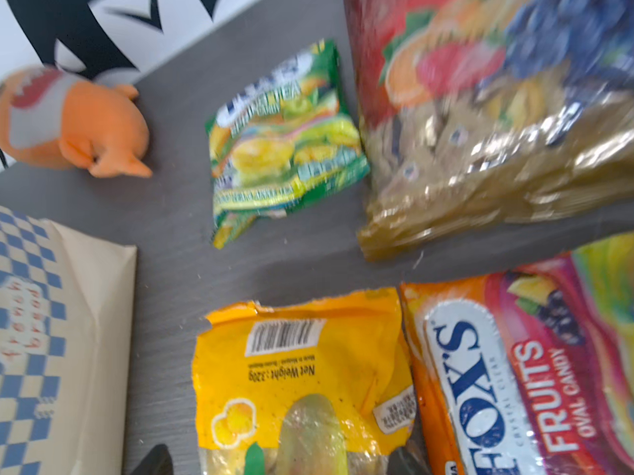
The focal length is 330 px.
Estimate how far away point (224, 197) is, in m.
0.257
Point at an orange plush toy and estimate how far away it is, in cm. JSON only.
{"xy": [59, 119], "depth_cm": 33.4}
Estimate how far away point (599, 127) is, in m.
0.156
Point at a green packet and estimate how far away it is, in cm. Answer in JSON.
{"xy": [287, 154], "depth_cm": 25.4}
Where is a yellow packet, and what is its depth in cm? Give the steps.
Position in the image: (301, 374)
Edges: (199, 444), (412, 425)
Size in pixels = √((412 - 199)² + (444 - 425)²) = 214 px
Actual size ≈ 11.3 cm
Depth = focal length × actual size / size in pixels = 330 × 11.3 / 214 = 17.4 cm
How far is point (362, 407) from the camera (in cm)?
15.1
